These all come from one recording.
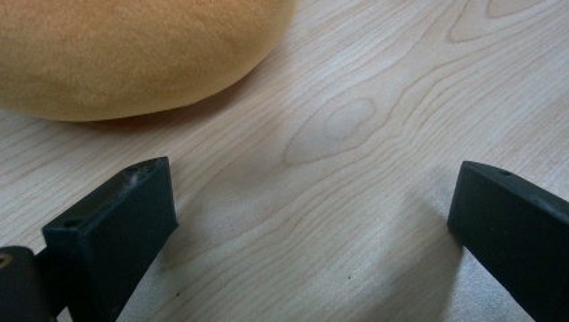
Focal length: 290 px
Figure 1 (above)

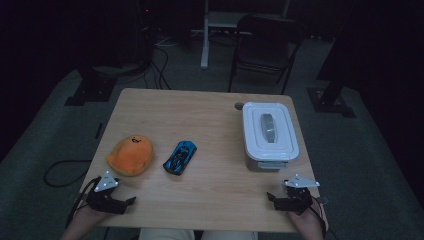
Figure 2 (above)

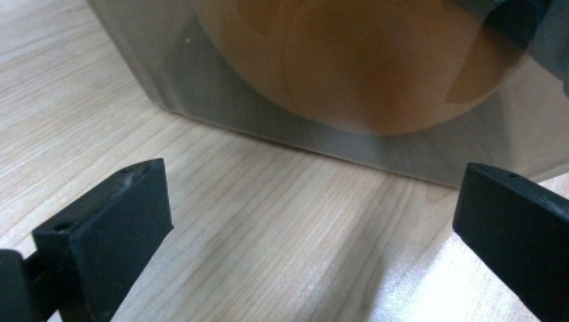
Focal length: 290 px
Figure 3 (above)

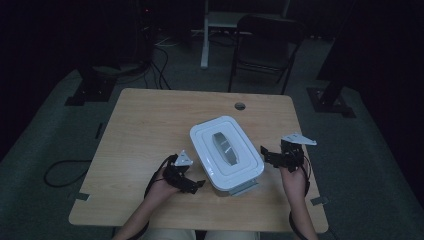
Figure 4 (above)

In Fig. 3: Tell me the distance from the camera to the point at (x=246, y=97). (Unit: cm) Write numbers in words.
twelve centimetres
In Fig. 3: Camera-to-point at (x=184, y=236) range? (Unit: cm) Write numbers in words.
twelve centimetres
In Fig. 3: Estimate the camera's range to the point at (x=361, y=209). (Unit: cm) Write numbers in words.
thirteen centimetres
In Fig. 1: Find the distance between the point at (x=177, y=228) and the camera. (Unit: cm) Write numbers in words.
ten centimetres
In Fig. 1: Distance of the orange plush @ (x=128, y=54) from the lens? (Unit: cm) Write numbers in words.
eight centimetres
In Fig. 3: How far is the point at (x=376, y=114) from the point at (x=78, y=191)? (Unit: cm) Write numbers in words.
thirteen centimetres
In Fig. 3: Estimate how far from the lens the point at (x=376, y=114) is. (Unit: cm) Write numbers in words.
eleven centimetres
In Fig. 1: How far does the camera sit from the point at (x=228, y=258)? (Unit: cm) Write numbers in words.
nine centimetres
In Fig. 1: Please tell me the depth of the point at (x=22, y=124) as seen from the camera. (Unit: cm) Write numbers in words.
eleven centimetres
